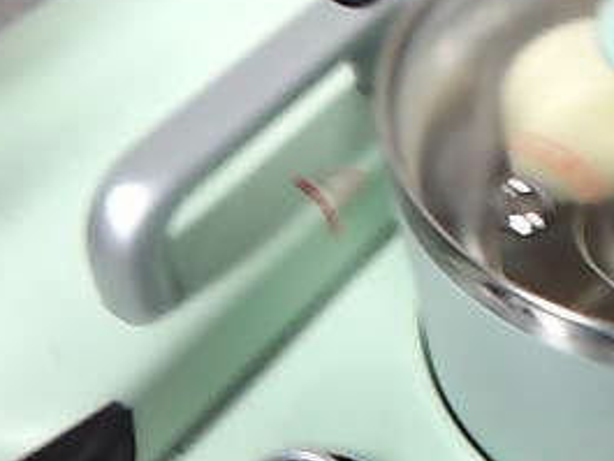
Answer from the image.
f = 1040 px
Tell me the distance between the camera and point (110, 459). Tell me briefly.
The depth of point (110, 459) is 4.6 in.

What's the z-distance of point (452, 385) from the camera? Use a full sentence.
In this image, the depth of point (452, 385) is roughly 11.2 in.

Is point (218, 288) more than 8 in from where the picture was taken?
Yes

How far back from the lens is point (446, 394)? Use a full sentence.
The distance from the camera to point (446, 394) comes out to 12.0 in.

Distance from camera to point (154, 455): does it exceed 20 in?
No

